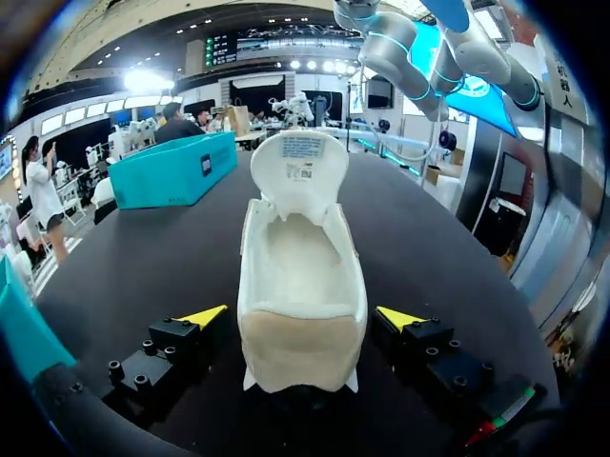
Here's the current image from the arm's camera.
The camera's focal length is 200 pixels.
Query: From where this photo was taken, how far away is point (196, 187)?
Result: Roughly 43.1 cm.
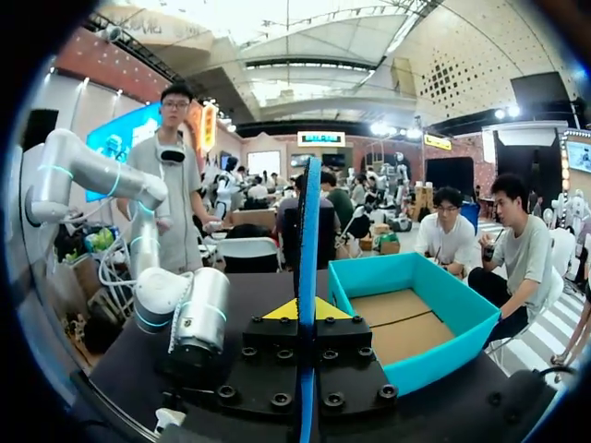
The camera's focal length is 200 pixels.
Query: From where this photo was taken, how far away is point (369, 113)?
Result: Roughly 587.5 cm.
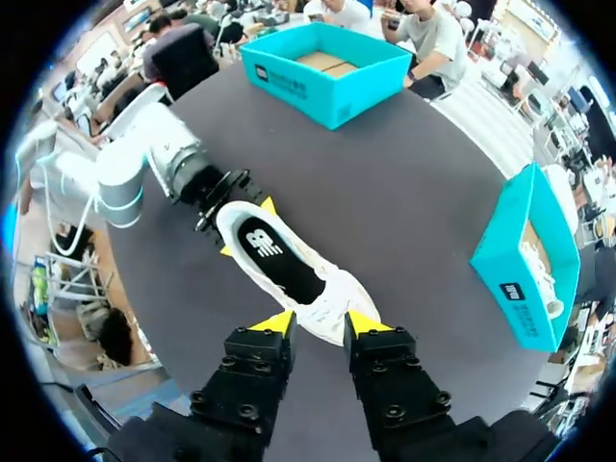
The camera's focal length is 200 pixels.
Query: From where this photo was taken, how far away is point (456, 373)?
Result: Roughly 28.2 cm.
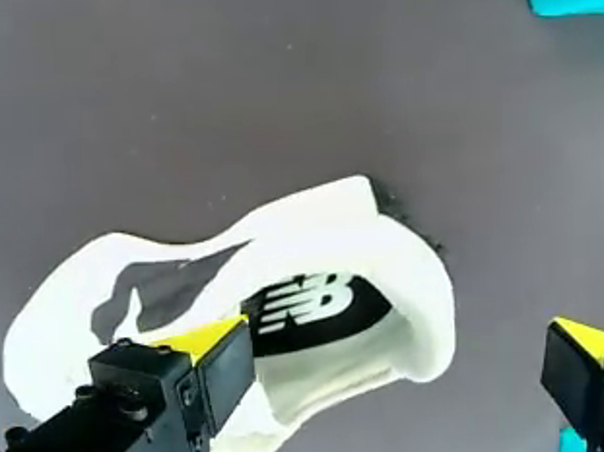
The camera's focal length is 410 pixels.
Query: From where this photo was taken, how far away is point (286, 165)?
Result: Roughly 23.7 cm.
